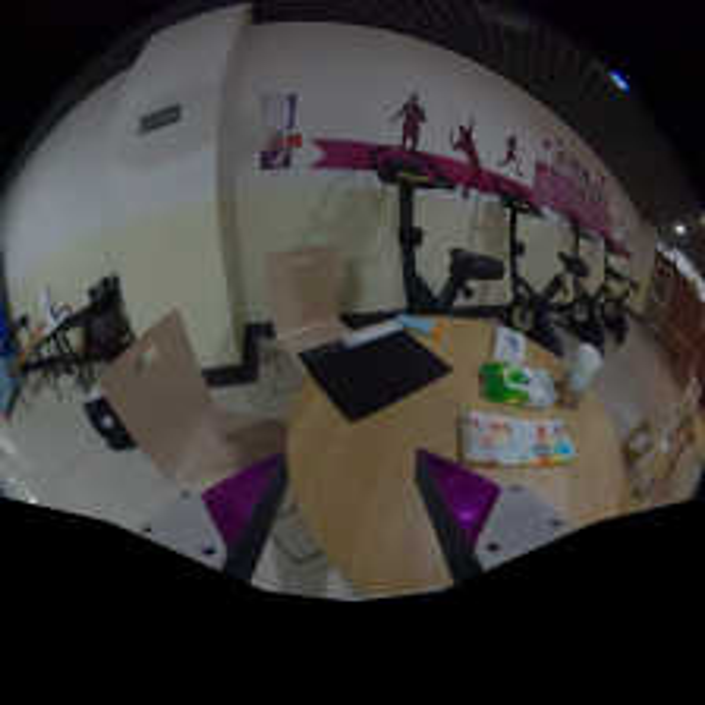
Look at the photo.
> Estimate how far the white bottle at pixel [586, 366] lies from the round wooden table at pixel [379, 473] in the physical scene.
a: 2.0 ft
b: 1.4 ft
a
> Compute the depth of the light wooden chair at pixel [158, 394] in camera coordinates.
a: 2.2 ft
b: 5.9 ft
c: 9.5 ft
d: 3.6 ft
a
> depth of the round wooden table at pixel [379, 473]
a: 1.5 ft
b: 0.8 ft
a
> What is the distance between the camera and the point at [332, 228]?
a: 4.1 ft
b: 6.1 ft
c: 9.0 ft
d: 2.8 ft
b
